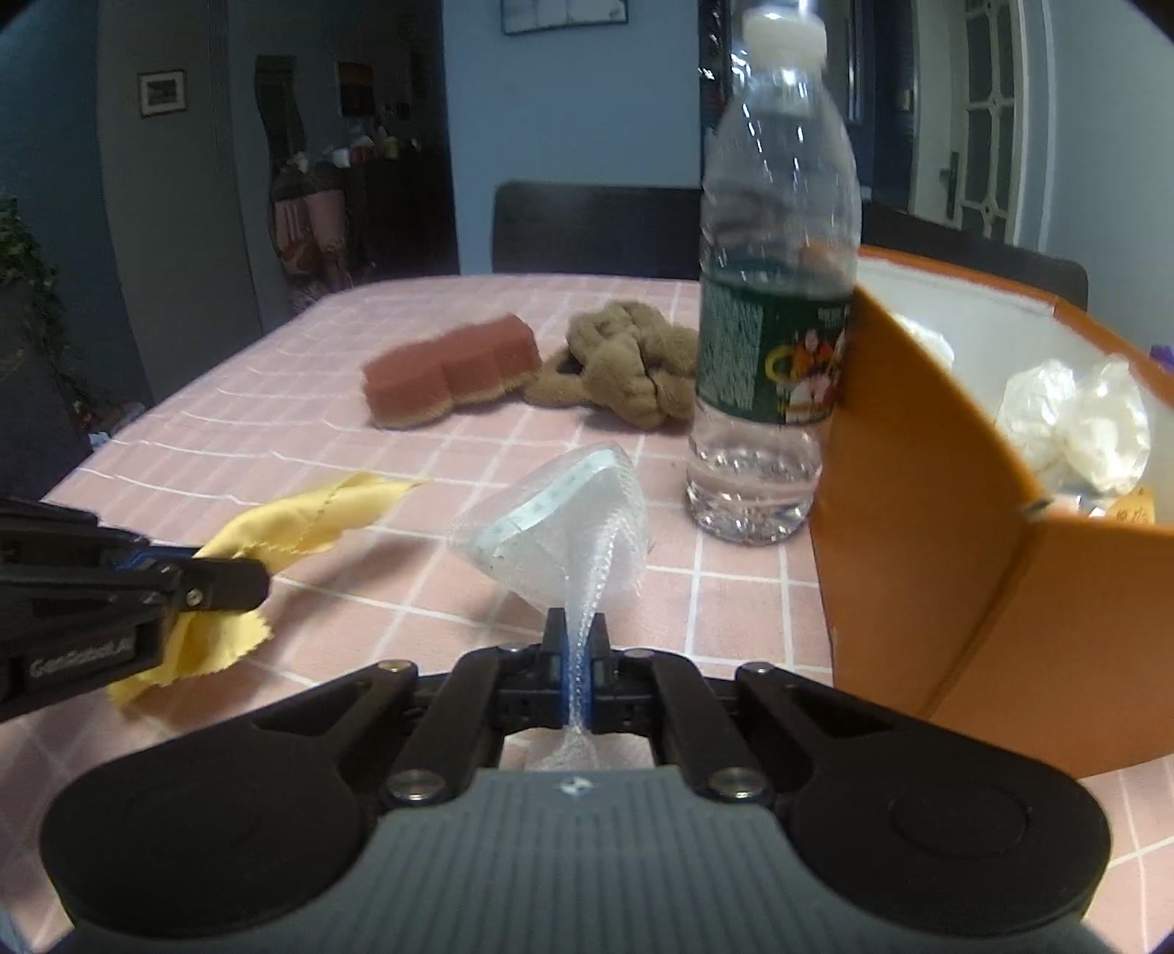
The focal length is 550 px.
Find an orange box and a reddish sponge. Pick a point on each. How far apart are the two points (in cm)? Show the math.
Orange box: at (992, 617), depth ≈ 8.8 cm
Reddish sponge: at (417, 382), depth ≈ 33.2 cm
Difference in the image plane ≈ 21.0 cm
Depth difference = 33.2 - 8.8 = 24.4 cm
Straight-line distance = √(difference in the image plane² + depth difference²) = √(21.0² + 24.4²) = 32.2 cm
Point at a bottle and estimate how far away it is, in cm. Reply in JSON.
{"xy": [780, 207], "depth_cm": 16.3}
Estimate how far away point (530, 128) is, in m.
1.666
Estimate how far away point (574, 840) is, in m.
0.048
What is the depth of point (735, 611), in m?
0.213
